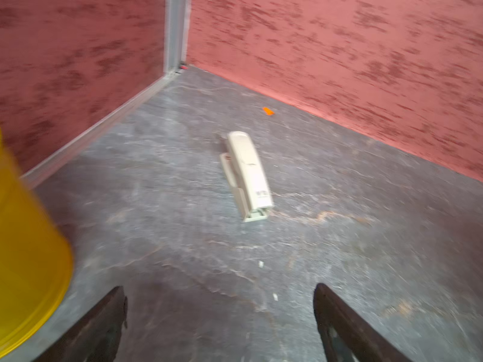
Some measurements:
Operator: Estimate depth: the beige stapler.
Robot: about 0.224 m
Operator: how big is the beige stapler lengthwise
Robot: about 0.105 m
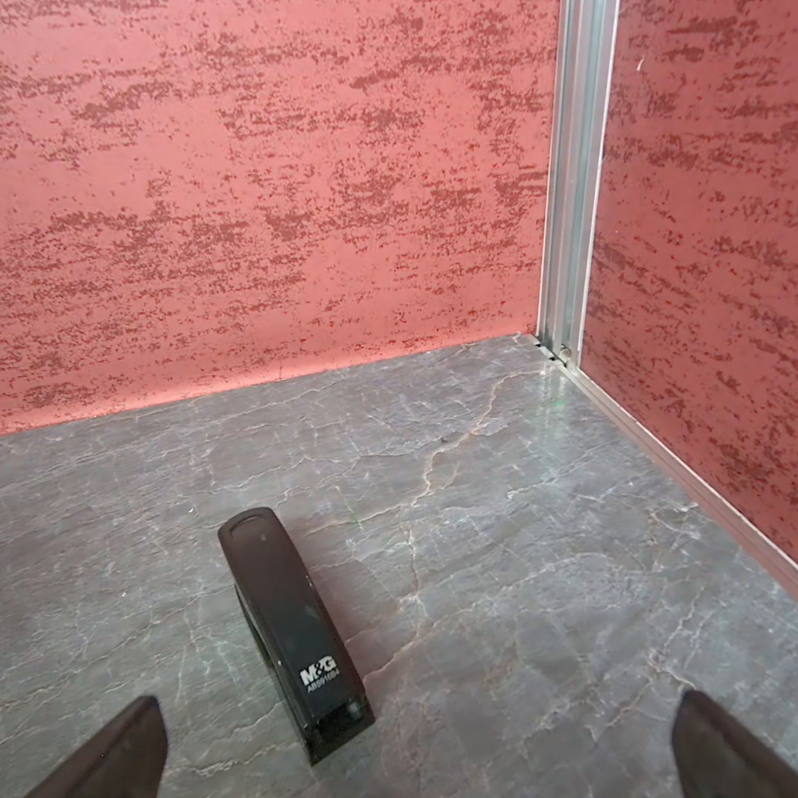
Operator: Estimate depth: the black stapler.
Robot: about 0.208 m
Operator: how big is the black stapler lengthwise
Robot: about 0.107 m
